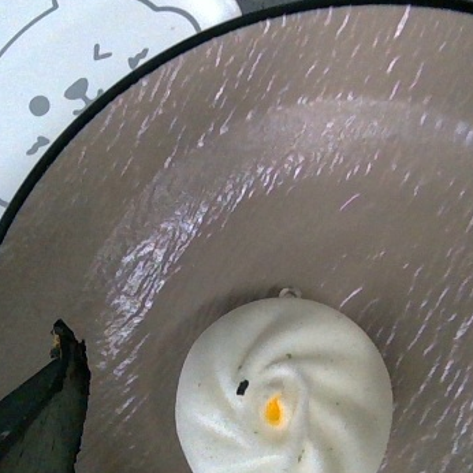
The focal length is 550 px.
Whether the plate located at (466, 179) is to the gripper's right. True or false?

true

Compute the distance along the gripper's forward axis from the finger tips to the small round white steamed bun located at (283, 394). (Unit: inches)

around 0.7 in

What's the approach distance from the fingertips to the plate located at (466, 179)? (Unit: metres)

around 0.071 m

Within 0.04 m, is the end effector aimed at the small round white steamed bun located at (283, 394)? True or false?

true

